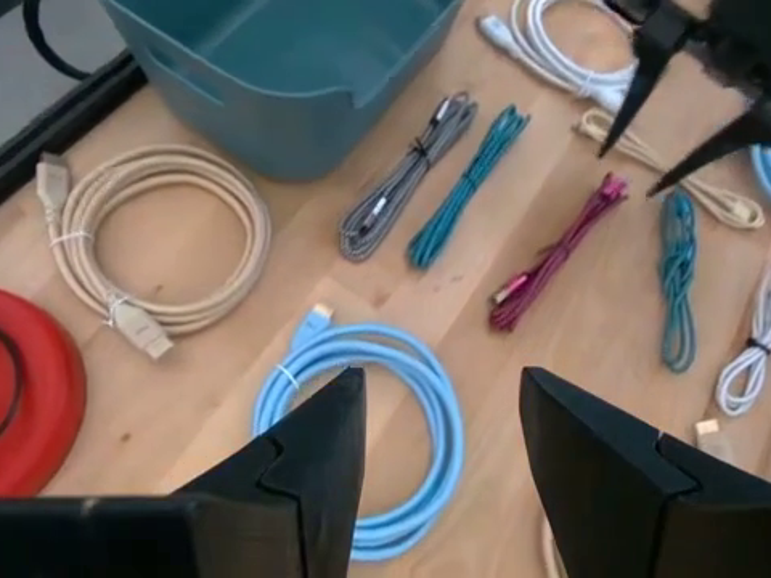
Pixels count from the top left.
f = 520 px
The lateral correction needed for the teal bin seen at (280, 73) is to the left.
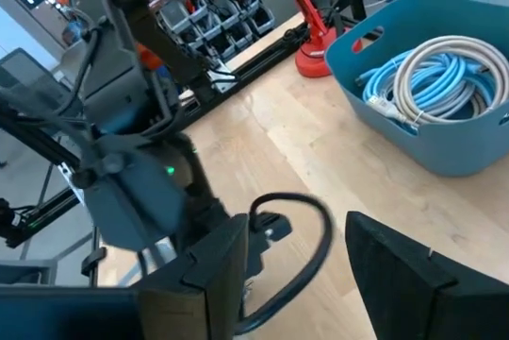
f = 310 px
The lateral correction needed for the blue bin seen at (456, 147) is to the right.
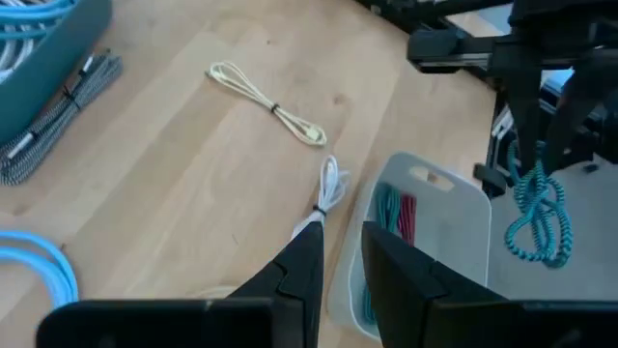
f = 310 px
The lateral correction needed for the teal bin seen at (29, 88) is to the left.
